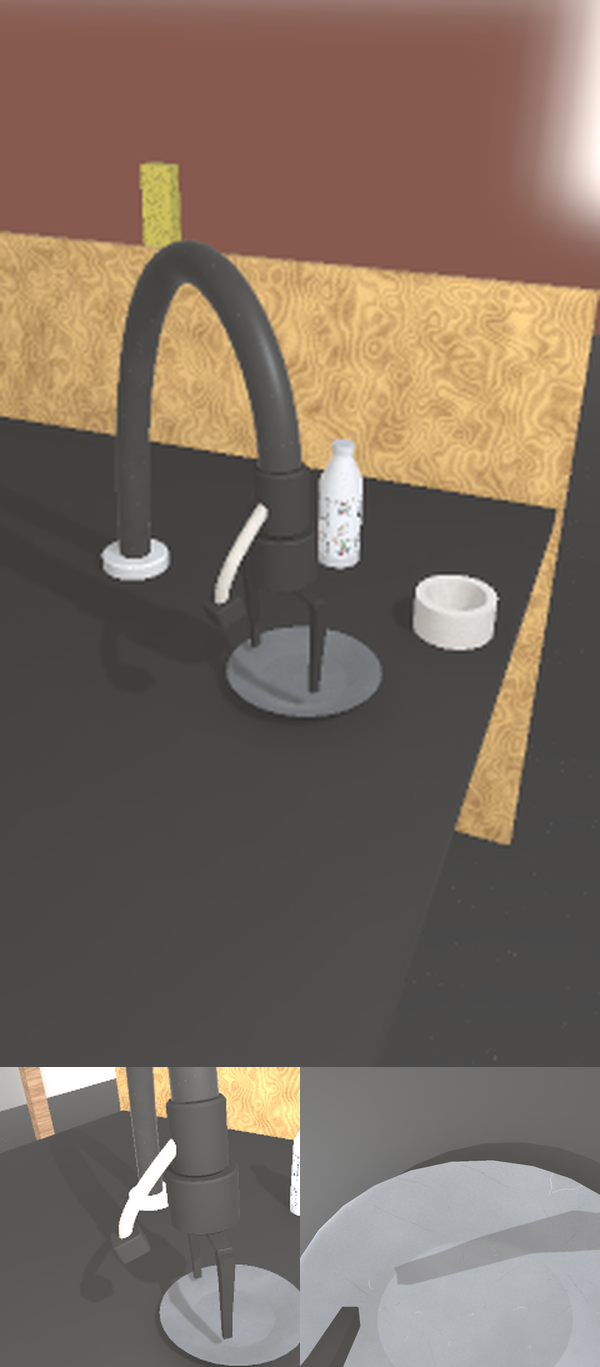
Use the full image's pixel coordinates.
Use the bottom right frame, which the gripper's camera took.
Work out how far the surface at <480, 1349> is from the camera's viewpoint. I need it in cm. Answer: 15.5 cm
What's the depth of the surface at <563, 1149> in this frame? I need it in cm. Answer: 12.3 cm
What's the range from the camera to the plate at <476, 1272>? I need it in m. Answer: 0.139 m
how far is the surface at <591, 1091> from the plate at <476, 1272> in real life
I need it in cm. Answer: 9.1 cm
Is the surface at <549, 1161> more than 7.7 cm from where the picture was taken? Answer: Yes
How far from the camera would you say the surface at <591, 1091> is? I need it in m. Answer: 0.115 m
